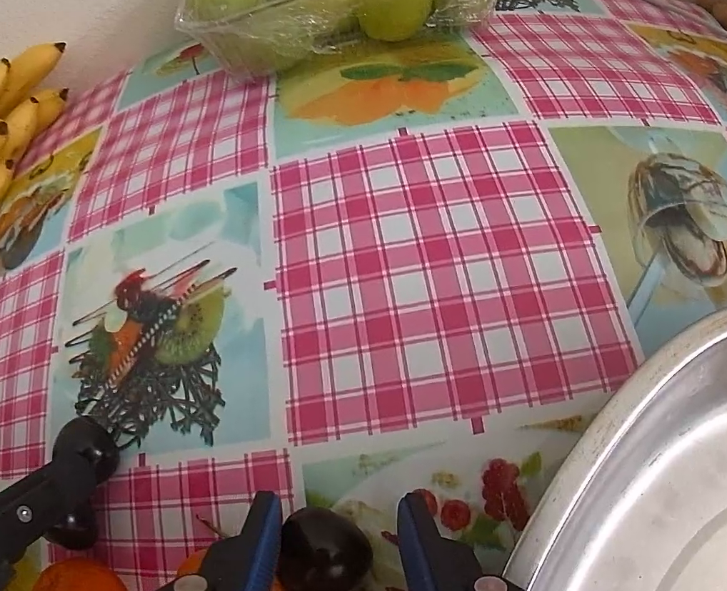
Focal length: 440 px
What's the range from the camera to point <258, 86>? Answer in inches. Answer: 9.4 inches
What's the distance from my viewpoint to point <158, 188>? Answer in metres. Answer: 0.207 metres
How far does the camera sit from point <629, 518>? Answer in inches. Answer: 4.2 inches
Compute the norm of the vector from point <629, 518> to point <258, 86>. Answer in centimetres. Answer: 27.5 centimetres
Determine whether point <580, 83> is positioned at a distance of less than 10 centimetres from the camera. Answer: No
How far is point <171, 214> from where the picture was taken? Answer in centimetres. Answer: 19.5 centimetres
